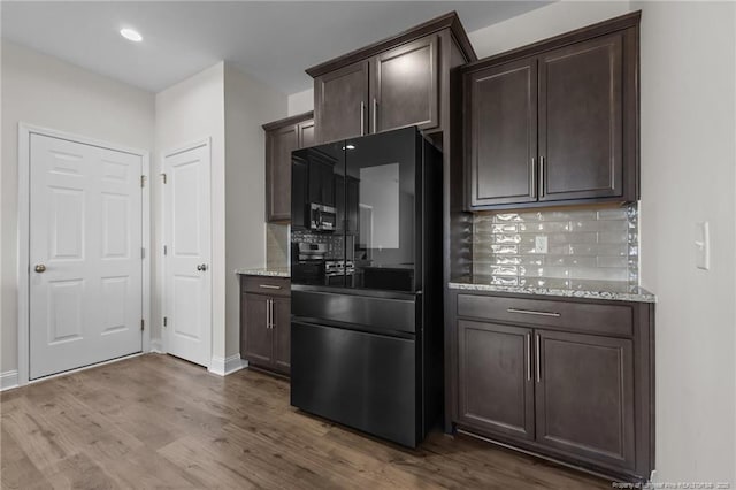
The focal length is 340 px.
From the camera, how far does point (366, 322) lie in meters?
2.04

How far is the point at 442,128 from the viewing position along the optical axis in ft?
6.87

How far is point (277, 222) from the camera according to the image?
3.57 m

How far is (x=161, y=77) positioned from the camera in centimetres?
340

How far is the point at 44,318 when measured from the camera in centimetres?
295

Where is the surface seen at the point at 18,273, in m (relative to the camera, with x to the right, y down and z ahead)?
(-2.92, 0.24, 2.80)

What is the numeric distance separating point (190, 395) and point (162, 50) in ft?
9.58

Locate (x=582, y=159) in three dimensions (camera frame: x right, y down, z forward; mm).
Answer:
(1228, -490, 1919)

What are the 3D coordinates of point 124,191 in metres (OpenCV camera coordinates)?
(-2.54, -0.56, 3.50)

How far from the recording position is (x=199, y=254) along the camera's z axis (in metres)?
3.30

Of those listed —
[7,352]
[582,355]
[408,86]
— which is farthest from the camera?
[7,352]

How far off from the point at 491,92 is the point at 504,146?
361 mm

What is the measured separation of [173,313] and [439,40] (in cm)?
351

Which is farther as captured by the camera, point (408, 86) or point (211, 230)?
point (211, 230)

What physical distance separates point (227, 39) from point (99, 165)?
1812 mm

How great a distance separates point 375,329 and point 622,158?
1.67 meters

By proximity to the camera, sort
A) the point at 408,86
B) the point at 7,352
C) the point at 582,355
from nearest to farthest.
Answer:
the point at 582,355
the point at 408,86
the point at 7,352

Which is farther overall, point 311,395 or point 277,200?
point 277,200

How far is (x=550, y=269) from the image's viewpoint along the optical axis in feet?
7.55

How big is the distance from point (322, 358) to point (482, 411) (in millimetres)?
1020

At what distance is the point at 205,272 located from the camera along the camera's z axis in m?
3.24

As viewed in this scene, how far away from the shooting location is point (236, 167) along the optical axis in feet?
10.5

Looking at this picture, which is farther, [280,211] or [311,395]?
[280,211]
